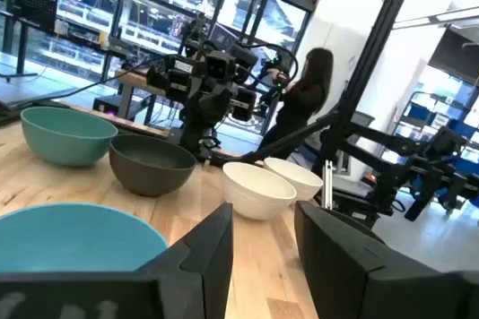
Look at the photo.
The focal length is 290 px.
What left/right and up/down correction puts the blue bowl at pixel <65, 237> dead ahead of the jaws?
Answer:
Left 179 mm and down 108 mm
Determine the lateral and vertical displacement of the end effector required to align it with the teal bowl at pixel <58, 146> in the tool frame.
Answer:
Left 289 mm and down 72 mm
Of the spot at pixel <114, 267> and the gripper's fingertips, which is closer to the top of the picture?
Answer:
The gripper's fingertips
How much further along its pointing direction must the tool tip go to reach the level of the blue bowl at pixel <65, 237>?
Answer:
145 mm
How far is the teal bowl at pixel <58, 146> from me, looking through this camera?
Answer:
451 mm
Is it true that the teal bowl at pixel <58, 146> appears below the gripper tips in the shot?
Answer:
No
